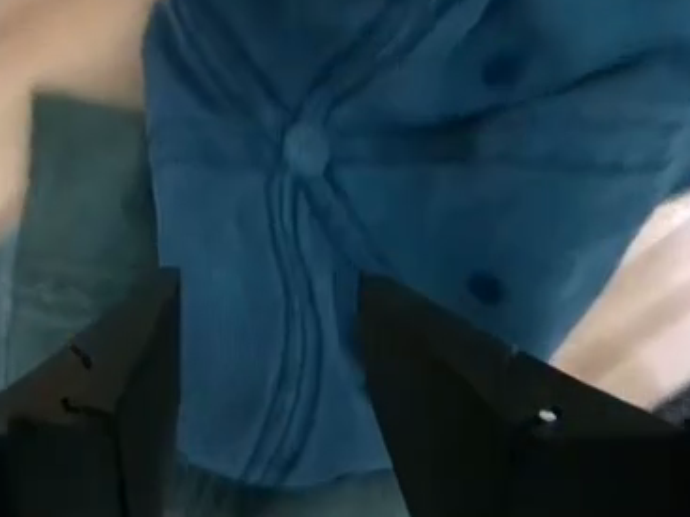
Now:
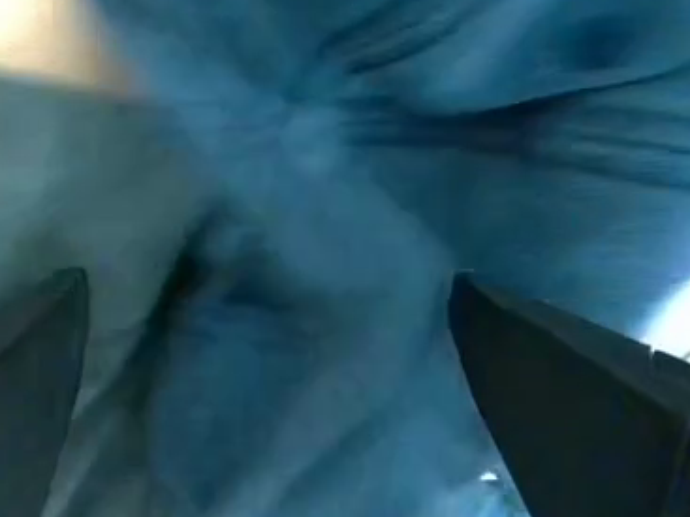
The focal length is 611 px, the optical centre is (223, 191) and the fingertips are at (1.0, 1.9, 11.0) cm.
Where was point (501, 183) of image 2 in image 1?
[449, 189]
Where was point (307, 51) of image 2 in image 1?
[299, 89]
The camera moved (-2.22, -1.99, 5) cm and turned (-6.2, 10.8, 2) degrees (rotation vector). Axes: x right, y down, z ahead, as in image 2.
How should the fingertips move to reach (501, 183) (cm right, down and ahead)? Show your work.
Same point in image 1: (449, 189)
Lens distortion: small
Without the rotation = (449, 189) rotated by (6.2, -10.8, -2) degrees = (325, 119)
Parallax in x = 325 - 501 = -176 px
Pixels from centre = 325 - 223 = 102 px
Depth = (focal length · move right - pixels from centre · move ahead) / parallax = (611 · (-2.22) - 102 · 5) / (-176) = (-1356.42 - 510) / (-176) = -1866.42 / (-176) = 10.6 cm
Right of the camera = (x - centre x) · depth / focal length = (501 - 223) · 10.6 / 611 = 4.8 cm
Down from the camera = (y - centre y) · depth / focal length = (183 - 191) · 10.6 / 611 = -0.1 cm
From the fingertips = (right, down, depth) - fingertips = (4.8, -0.1, 10.6) - (1.0, 1.9, 11.0) = (3.8, -2.0, -0.4) cm
Would closing now pinch that exact spot? no
